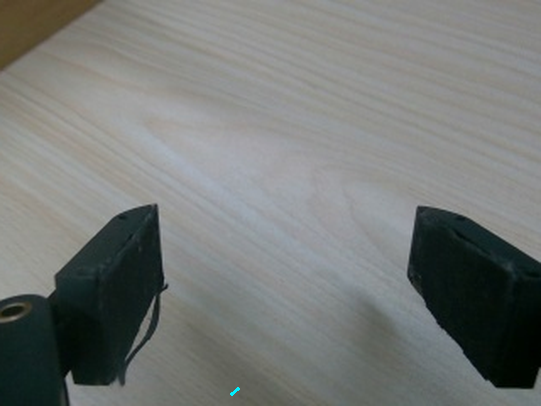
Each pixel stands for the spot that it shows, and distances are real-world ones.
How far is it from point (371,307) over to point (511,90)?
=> 12.7 centimetres
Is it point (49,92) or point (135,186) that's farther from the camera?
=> point (49,92)
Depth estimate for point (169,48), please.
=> 18.5 centimetres
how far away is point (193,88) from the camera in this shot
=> 16.9 centimetres
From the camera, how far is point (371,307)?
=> 11.8 centimetres
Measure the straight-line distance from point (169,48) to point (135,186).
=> 8.6 centimetres
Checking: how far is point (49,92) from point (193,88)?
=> 6.8 centimetres
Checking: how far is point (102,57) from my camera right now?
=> 18.1 centimetres
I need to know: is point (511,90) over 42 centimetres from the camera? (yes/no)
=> no
